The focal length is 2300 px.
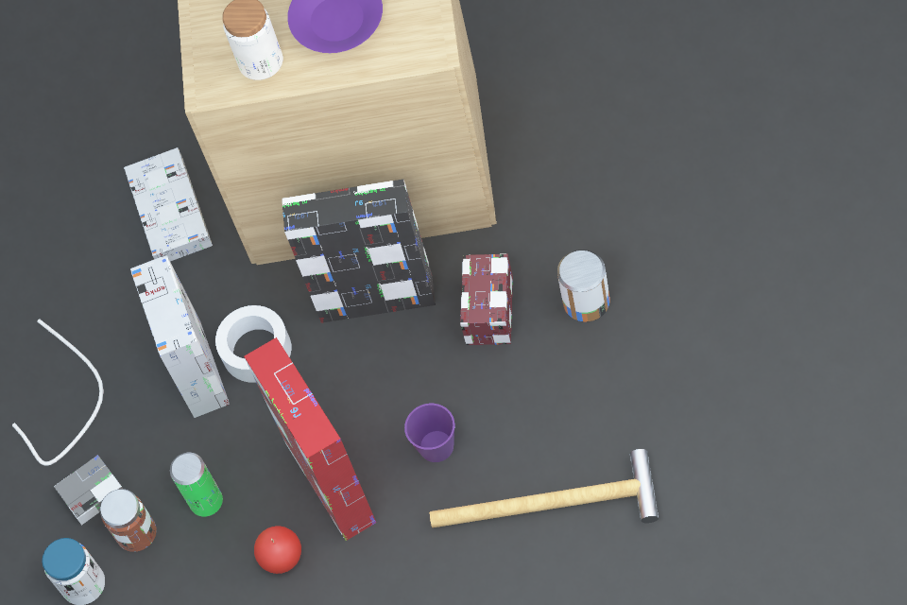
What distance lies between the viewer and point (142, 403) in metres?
3.646

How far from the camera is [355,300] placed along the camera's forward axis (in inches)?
142.29

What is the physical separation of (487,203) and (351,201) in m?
0.315

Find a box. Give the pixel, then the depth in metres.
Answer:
[487, 300], 3.563 metres

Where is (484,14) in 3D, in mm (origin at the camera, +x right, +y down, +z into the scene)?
(52, -489, 3903)

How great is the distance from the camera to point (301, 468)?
3.526m

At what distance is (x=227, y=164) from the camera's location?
3459 millimetres

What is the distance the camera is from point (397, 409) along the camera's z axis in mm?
3582

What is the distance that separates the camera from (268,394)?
128.60 inches

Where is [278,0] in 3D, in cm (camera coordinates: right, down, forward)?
(-25.9, -44.7, 339.9)

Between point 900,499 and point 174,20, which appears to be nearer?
point 900,499

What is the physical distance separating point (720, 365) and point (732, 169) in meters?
0.350

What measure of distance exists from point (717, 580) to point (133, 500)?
0.879 m

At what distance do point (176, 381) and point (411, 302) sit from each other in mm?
400

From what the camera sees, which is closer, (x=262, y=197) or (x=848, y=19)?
(x=262, y=197)

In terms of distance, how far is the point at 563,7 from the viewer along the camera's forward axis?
388.8 centimetres

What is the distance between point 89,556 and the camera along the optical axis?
343.4cm

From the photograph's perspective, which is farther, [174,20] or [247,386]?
[174,20]
